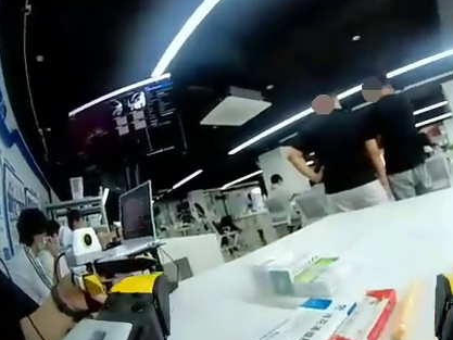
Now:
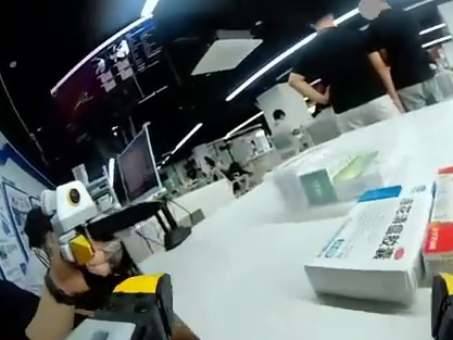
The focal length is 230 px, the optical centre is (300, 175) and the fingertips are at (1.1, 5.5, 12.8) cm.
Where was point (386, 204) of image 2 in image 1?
[314, 314]
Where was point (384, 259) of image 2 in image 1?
out of view
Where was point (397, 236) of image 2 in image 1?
[307, 339]
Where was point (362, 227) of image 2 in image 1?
[293, 327]
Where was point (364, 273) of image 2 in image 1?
out of view
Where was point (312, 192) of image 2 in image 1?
[277, 284]
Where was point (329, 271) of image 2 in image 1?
out of view
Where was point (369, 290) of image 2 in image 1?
out of view
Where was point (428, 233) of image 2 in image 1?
out of view
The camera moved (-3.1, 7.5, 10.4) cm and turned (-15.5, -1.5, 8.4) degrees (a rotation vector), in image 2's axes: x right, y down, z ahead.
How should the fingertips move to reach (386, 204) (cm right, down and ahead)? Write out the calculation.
In image 1: (314, 314)
Lens distortion: large, but it mostly cancels out here
Corrected for the turn = (314, 314) rotated by (15.5, 1.5, -8.4) degrees = (332, 236)
Shift in x = 332 - 386 = -54 px
Pixels from centre = 332 - 300 = 32 px
Depth = (focal length × move right - pixels from centre × move ahead) / shift = (230 × (-3.1) - 32 × 10.4) / (-54) = (-713 - 332.8) / (-54) = -1045.8 / (-54) = 19.4 cm
Right of the camera ≈ 7.7 cm
Down from the camera ≈ 2.6 cm
Offset = (right, down, depth) - fingertips = (7.7, 2.6, 19.4) - (1.1, 5.5, 12.8) = (6.6, -2.9, 6.6) cm
Between the fingers? no
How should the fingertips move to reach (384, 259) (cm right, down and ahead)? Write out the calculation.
In image 1: out of view, so can't triangulate
Depth by eye ≈ 13.3 cm
Right of the camera ≈ 5.4 cm
Down from the camera ≈ 5.3 cm
Offset = (right, down, depth) - fingertips = (5.4, 5.3, 13.3) - (1.1, 5.5, 12.8) = (4.3, -0.2, 0.5) cm
Between the fingers? maybe
